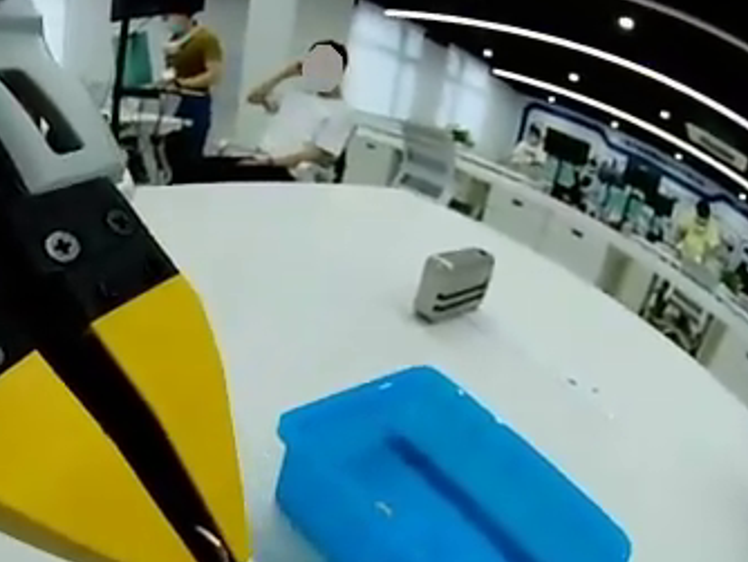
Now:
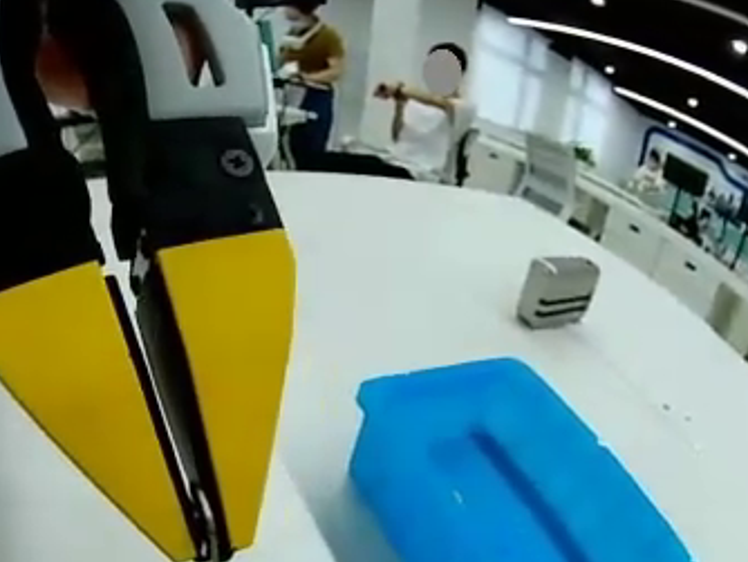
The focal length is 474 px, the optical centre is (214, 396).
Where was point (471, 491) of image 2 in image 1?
[397, 501]
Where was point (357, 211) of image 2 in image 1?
[242, 221]
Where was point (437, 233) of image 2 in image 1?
[325, 236]
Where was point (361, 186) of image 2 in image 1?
[241, 194]
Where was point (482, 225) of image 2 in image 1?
[368, 223]
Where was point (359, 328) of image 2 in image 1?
[261, 347]
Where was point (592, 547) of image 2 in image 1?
[524, 535]
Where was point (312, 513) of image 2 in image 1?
hidden
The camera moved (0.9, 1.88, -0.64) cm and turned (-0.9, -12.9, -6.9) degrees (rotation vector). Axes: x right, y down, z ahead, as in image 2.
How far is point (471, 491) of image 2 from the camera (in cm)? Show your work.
Match in image 1: (397, 501)
Lens distortion: too large to triangulate
Depth by eye ≈ 22.5 cm
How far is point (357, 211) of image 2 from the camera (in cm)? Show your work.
Match in image 1: (242, 221)
Lens distortion: too large to triangulate
Depth by eye ≈ 59.9 cm
